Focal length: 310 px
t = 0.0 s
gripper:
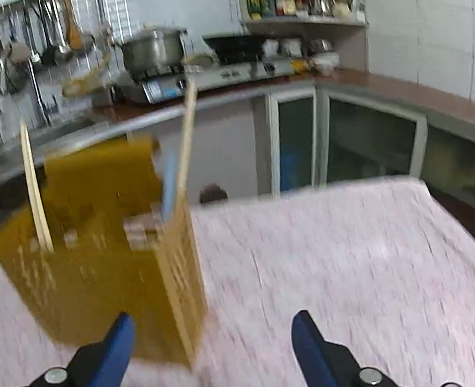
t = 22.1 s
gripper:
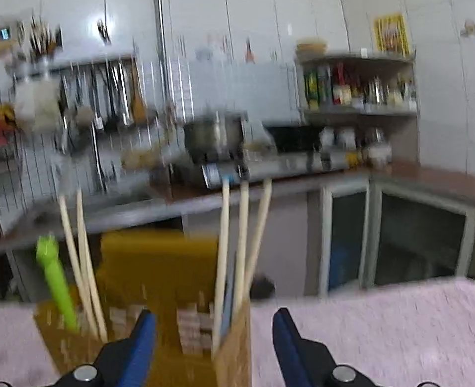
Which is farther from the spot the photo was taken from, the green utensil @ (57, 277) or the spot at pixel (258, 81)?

the spot at pixel (258, 81)

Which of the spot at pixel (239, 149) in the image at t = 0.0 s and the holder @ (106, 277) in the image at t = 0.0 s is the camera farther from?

the spot at pixel (239, 149) in the image at t = 0.0 s

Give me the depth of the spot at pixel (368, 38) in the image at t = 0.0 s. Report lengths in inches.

61.7 inches

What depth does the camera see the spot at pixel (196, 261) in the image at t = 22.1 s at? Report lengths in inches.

8.3 inches

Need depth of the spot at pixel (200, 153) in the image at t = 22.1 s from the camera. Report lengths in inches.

47.3 inches

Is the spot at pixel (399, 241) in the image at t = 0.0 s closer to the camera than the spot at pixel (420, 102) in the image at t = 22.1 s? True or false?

true

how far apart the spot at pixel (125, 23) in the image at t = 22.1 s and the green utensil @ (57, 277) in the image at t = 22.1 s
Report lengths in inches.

58.5 inches

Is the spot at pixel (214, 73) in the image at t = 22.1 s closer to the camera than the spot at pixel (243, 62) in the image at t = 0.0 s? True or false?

false

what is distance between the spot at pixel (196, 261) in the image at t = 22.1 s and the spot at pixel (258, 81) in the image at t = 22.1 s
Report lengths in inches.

64.1 inches

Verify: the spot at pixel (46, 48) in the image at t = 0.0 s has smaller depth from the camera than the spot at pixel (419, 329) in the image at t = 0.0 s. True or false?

false

